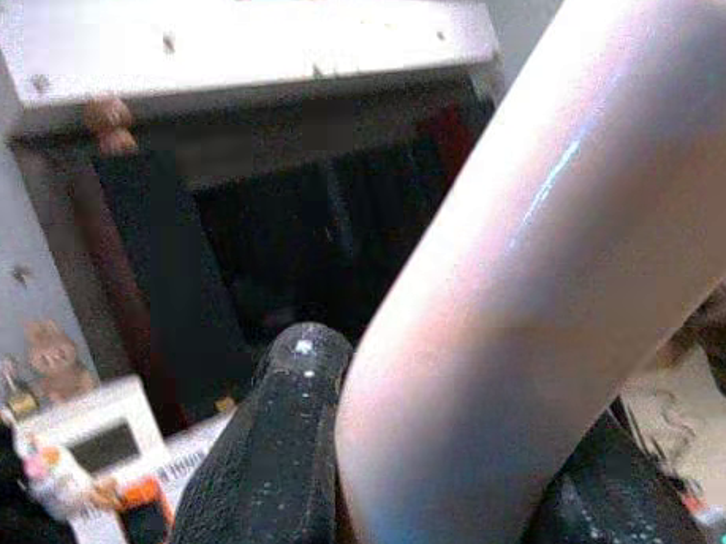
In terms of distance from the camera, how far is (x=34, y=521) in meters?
0.698

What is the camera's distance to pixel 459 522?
61mm

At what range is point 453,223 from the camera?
0.062m

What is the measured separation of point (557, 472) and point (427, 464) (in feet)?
0.041

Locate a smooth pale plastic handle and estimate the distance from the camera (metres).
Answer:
(543, 287), 0.057 metres

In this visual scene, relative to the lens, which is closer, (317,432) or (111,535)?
(317,432)

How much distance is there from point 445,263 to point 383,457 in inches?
0.78

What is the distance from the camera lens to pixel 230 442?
6.3 centimetres

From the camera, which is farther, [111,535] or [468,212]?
[111,535]

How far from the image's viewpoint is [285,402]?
0.066 m

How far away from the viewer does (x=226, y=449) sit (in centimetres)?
6.2

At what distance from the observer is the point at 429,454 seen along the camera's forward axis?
60 mm

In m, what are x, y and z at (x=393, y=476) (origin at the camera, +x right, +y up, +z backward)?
(0.003, -0.020, -0.061)

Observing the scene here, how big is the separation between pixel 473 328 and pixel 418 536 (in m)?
0.021

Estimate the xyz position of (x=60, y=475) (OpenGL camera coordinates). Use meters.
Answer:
(-0.361, -0.243, -0.750)

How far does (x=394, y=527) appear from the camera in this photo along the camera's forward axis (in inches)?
2.44

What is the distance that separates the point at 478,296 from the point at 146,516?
0.884 meters

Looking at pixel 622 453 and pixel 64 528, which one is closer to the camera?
pixel 622 453
